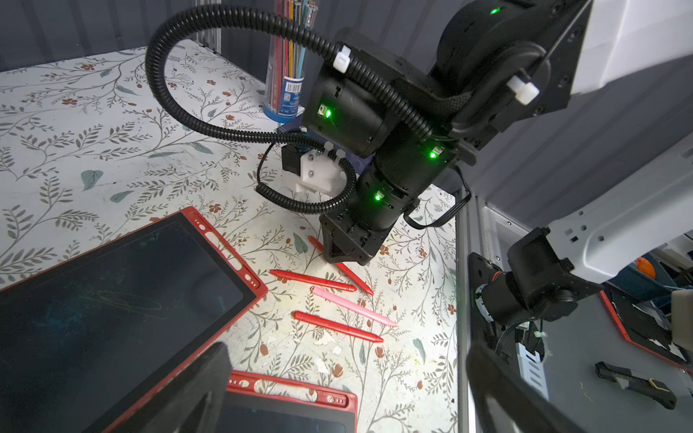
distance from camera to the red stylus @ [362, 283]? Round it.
33 centimeters

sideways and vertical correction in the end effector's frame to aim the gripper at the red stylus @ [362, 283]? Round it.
2 centimeters to the right; 14 centimeters down

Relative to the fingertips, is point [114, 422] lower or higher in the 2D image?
lower

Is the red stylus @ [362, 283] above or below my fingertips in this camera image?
above

